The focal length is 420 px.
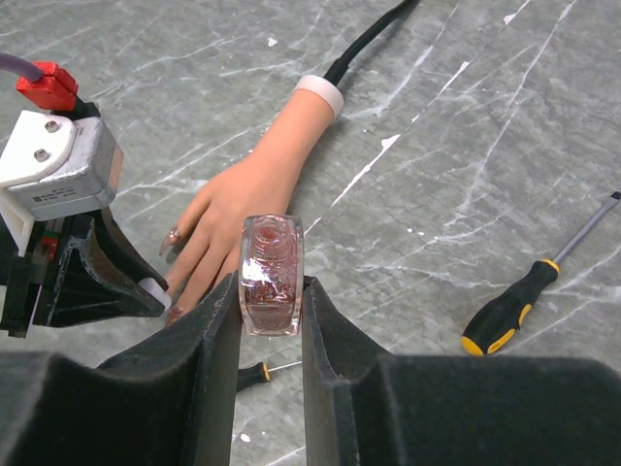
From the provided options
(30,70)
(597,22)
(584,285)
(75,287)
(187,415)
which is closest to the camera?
(187,415)

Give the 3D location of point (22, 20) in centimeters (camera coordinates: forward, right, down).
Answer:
(50.2, -36.0, -26.6)

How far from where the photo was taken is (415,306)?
1.205 ft

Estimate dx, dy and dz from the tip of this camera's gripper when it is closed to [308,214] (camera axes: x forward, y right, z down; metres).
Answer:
(0.251, 0.011, -0.036)

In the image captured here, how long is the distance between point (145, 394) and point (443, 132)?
0.415 metres

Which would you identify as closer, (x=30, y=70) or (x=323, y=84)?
(x=30, y=70)

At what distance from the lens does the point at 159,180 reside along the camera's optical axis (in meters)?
0.421

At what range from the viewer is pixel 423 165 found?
1.335 ft

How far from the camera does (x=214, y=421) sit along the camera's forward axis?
89 mm

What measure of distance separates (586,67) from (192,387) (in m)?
0.501

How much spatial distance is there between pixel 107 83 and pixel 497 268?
1.474 feet

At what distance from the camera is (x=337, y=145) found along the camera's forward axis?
1.376ft

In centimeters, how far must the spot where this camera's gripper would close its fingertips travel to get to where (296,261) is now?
2.0

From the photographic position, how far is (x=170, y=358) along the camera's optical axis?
0.076 meters

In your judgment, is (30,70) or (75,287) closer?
(30,70)

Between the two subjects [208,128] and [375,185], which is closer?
[375,185]

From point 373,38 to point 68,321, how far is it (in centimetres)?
37.6

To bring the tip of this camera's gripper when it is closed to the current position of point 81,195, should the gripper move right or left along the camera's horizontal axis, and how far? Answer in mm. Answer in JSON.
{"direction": "left", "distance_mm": 90}

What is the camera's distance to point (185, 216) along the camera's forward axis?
385mm

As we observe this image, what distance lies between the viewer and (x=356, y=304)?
1.216 ft

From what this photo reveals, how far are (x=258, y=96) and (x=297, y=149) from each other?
103 millimetres

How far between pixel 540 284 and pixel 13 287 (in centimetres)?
37.4

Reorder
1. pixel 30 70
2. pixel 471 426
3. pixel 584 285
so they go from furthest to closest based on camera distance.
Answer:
pixel 584 285, pixel 30 70, pixel 471 426

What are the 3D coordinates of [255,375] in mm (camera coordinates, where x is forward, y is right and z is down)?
(343, -45, 116)

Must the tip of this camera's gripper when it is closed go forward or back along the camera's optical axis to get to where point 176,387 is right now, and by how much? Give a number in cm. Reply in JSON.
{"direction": "back", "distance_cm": 9.1}

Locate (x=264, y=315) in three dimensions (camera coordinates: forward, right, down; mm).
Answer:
(135, -15, 26)

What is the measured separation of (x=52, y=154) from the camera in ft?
0.579
